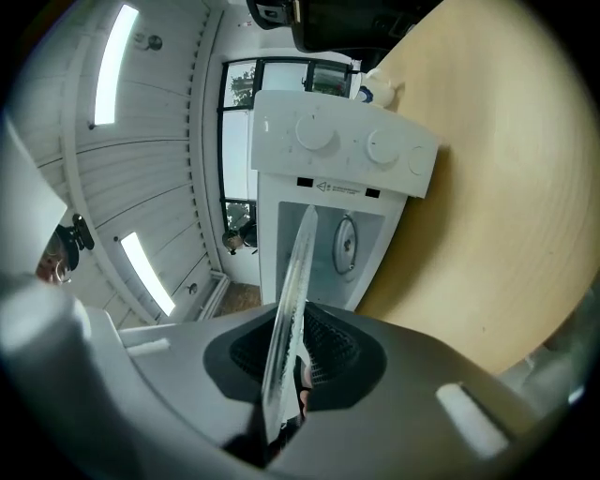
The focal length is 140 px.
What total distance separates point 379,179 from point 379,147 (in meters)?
0.038

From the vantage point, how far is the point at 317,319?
82mm

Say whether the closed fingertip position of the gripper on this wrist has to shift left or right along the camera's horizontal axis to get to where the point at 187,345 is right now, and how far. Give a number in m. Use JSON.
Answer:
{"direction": "left", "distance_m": 0.044}

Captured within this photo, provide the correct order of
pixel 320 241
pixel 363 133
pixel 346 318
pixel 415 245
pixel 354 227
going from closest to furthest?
1. pixel 346 318
2. pixel 363 133
3. pixel 415 245
4. pixel 354 227
5. pixel 320 241

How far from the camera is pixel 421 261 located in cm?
17.0

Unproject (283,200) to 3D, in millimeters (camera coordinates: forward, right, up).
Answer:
(202, -25, 55)

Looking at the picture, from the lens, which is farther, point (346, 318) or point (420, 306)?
point (420, 306)

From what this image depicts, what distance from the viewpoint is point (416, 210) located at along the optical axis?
18.4cm

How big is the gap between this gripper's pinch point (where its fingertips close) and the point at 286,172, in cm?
14.1

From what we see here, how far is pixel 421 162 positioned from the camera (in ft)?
0.437

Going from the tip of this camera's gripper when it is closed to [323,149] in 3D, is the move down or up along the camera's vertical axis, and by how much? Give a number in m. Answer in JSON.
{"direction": "up", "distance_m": 0.150}

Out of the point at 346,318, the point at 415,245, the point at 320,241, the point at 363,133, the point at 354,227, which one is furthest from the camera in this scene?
the point at 320,241

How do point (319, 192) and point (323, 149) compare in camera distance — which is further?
point (319, 192)

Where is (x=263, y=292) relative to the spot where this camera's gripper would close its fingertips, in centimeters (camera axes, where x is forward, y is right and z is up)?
(19.2, -7.5, -7.1)

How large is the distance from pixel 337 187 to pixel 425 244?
0.153 m

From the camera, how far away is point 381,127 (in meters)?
0.120

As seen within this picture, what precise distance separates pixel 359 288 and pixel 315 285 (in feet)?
0.608

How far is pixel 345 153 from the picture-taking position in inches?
5.50

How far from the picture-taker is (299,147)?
14.0 centimetres

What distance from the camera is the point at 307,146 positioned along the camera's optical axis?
0.134 metres

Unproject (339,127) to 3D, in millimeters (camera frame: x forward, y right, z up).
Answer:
(125, 42, 118)

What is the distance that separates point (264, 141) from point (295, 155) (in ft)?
0.126

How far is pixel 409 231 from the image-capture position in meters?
0.201

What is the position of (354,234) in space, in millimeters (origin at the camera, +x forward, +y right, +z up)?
(359, 143, 8)

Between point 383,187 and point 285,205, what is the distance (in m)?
0.148

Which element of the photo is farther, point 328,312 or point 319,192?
point 319,192

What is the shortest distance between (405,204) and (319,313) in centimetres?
23.8
